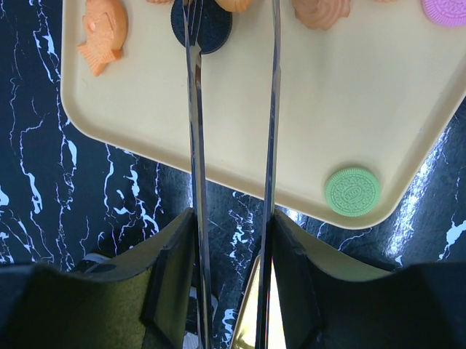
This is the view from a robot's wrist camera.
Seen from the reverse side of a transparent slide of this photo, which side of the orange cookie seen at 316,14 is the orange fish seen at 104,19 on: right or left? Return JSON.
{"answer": "right"}
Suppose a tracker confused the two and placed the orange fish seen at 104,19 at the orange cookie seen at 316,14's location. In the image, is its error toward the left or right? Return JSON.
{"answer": "right"}
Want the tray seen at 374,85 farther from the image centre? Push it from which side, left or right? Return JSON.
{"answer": "left"}
